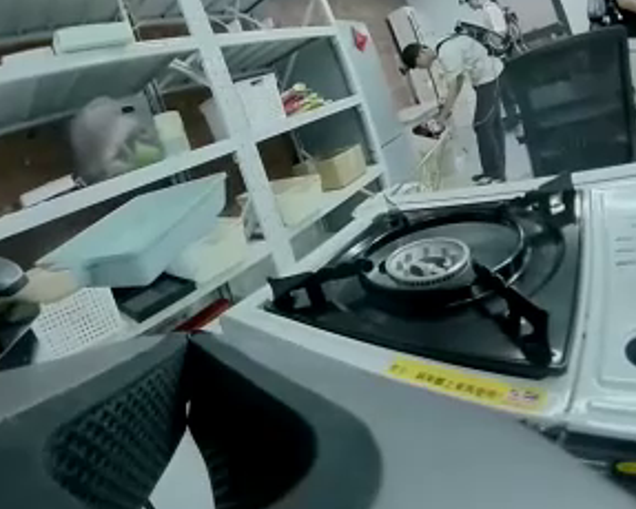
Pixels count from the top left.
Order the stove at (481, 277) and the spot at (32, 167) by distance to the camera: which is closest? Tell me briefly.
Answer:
The stove at (481, 277) is in front.
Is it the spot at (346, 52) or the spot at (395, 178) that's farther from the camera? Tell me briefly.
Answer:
The spot at (395, 178), it's more distant.
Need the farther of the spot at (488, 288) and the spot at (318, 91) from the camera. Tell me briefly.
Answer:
Farther: the spot at (318, 91)
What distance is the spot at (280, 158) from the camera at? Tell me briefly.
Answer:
I'd estimate 2.22 m.
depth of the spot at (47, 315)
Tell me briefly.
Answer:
Looks like 0.73 m.
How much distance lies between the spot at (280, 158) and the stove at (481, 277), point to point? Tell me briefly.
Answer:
I'd say 2.12 m.
